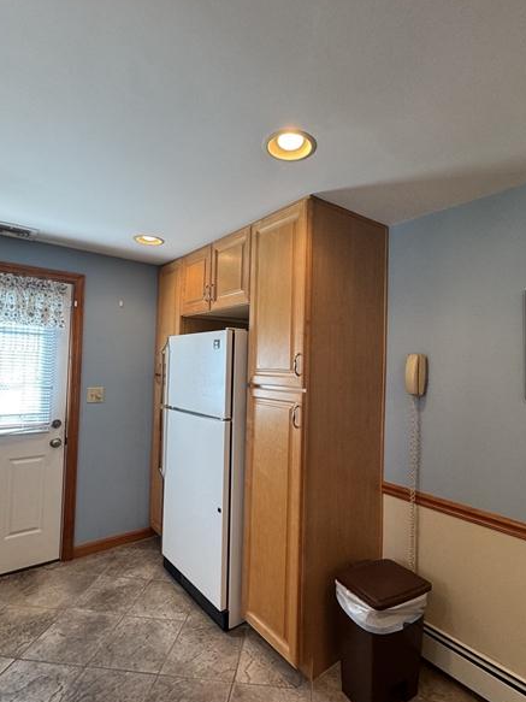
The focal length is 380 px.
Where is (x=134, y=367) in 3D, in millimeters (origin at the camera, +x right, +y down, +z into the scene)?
(-1046, 137, 3149)

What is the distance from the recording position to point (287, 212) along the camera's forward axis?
1896mm

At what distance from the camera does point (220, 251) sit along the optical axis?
2.44m

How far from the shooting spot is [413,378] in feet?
6.09

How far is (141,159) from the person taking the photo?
1.53m

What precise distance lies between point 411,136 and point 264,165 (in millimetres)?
555

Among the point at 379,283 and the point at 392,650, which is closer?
the point at 392,650

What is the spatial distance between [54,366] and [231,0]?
102 inches

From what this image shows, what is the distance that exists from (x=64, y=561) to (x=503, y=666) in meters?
2.75

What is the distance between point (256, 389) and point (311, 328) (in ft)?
1.60

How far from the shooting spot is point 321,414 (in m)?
1.79

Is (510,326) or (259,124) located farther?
(510,326)

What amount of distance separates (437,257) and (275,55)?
1.25 m

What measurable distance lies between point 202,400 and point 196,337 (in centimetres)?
38

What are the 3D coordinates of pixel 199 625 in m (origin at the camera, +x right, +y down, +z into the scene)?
(-0.35, 1.52, 2.11)

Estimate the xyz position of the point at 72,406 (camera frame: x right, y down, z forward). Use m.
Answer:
(-1.40, 0.41, 2.86)

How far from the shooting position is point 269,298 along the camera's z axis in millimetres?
1975

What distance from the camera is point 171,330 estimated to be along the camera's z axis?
3.01 m

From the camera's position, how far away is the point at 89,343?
2951 millimetres

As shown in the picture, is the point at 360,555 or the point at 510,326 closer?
the point at 510,326

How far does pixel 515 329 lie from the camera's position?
1.58m

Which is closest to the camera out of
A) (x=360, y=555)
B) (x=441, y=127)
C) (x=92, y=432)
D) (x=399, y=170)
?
(x=441, y=127)

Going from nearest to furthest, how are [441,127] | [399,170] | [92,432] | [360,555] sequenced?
[441,127]
[399,170]
[360,555]
[92,432]
